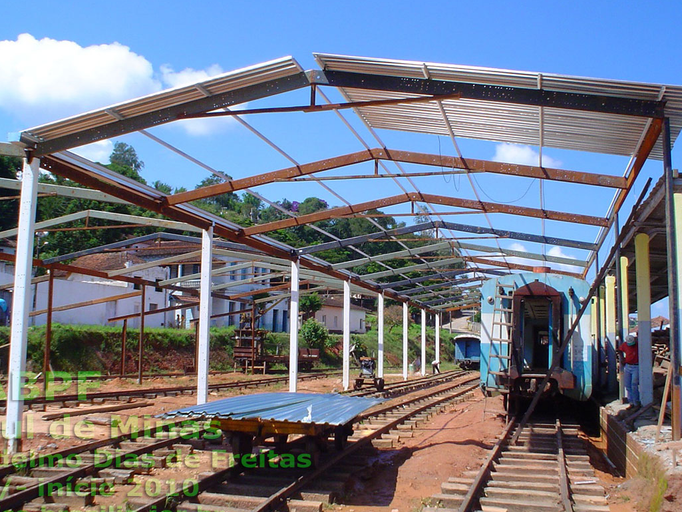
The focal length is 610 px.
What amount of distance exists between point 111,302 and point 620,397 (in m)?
29.2

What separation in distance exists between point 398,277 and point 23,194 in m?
38.0

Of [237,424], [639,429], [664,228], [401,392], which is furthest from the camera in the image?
[401,392]

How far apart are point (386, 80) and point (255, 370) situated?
73.8 feet

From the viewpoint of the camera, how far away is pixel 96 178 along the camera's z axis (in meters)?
10.7

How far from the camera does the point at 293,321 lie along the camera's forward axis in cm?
1789

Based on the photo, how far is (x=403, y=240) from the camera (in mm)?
17803

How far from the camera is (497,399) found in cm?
1938

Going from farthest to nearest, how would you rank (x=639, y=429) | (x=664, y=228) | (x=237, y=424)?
(x=664, y=228), (x=639, y=429), (x=237, y=424)

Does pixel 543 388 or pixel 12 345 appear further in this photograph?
pixel 543 388

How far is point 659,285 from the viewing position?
23497mm

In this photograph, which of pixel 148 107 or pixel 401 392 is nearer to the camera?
pixel 148 107

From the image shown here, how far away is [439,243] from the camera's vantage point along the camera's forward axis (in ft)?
65.2

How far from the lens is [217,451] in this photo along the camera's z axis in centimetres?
953

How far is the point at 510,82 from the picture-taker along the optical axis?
8.80 m

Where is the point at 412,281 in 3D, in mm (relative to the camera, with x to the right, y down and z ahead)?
(3008, 1095, 25631)

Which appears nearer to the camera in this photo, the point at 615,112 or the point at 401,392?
the point at 615,112

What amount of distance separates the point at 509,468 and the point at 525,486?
50.4 inches

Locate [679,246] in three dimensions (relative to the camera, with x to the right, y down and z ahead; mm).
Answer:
(4964, -147, 8876)

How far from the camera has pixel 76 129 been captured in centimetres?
980

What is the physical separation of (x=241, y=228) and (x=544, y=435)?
838 cm

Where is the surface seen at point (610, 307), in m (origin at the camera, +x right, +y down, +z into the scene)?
(8.23, 1.56, 18.51)

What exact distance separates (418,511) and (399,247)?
25.0m
